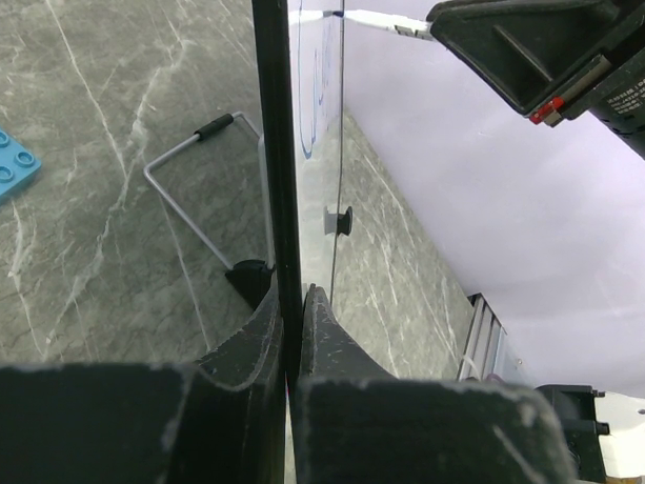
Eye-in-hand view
distance the surface at <121, 76> and the surface at <48, 178>
(Unit: centimeters) Answer in JSON.
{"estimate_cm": 12.3}

distance the surface at <69, 132> and the surface at <494, 120>
(Unit: centimeters) Answer in JSON.
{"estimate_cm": 52.5}

distance the surface at <342, 342> and the surface at <194, 464>
(Unit: centimeters) Answer in JSON.
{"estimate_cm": 5.9}

From the camera, how far is the surface at <37, 251>? (Unit: centimeters) Answer in JSON.
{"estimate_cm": 24.0}

